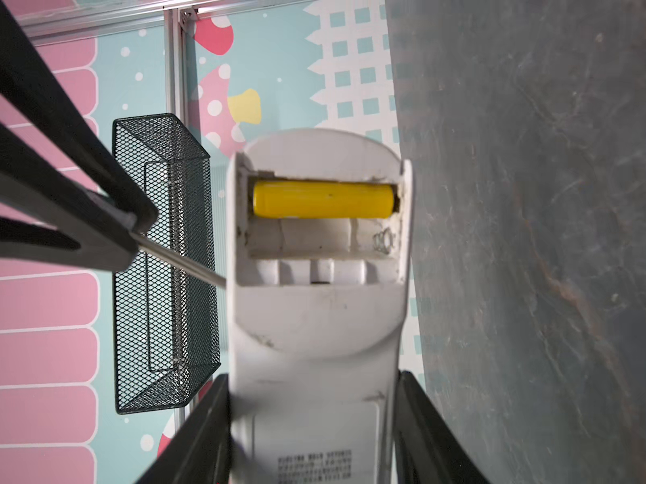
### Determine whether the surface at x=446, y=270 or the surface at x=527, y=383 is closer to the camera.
surface at x=527, y=383

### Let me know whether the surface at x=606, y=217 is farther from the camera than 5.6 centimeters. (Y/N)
Y.

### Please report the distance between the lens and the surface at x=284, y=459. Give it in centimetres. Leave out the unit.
8.8

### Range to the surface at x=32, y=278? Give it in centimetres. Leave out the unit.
55.8

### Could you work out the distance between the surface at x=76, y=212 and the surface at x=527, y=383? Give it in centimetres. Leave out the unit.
26.1

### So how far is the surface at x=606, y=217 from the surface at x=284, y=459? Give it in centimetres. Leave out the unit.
16.2

